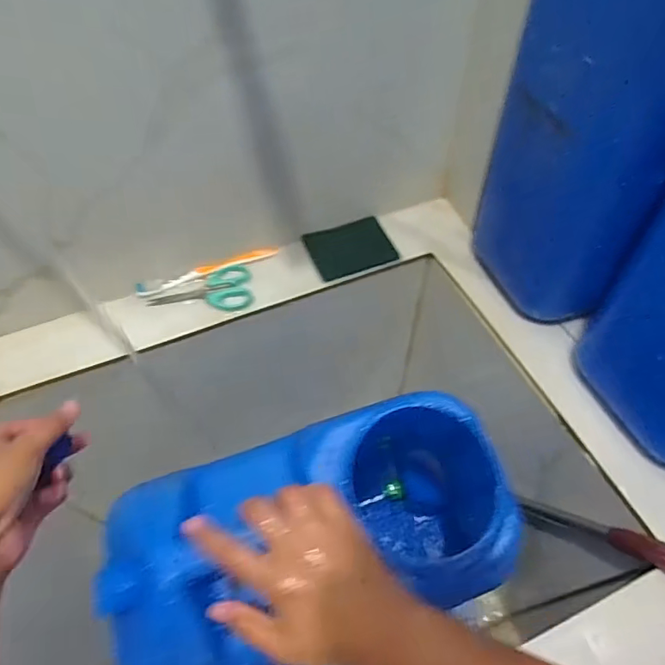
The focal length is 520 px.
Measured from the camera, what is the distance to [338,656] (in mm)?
322

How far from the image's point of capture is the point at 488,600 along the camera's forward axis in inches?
32.40

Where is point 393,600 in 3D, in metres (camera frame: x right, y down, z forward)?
(0.039, 0.174, 0.335)

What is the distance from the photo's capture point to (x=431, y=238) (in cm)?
68.1

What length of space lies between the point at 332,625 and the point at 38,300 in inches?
18.81

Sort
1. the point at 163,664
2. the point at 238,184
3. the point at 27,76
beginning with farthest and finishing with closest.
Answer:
the point at 238,184 → the point at 27,76 → the point at 163,664

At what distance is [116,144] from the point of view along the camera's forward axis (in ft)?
1.663

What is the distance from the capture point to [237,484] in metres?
0.424

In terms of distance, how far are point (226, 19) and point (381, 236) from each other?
0.304 meters

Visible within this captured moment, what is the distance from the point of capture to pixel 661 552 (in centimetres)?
43.2

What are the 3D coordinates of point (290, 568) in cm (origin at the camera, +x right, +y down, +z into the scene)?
(-2.8, 15.6, 34.4)

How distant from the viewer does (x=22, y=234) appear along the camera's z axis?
0.524 meters

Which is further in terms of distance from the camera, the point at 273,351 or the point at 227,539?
the point at 273,351

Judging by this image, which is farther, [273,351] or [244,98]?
[273,351]

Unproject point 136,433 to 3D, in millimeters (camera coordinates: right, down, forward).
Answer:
(-238, 122, 629)

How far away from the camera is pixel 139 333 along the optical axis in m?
0.586

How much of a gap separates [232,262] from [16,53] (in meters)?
0.292

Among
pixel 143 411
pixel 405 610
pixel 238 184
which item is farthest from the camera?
pixel 143 411

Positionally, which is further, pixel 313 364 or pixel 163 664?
pixel 313 364

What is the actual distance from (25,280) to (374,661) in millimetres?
507

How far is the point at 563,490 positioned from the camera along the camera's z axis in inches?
22.74

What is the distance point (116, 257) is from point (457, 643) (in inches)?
19.72

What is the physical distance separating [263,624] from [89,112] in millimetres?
458
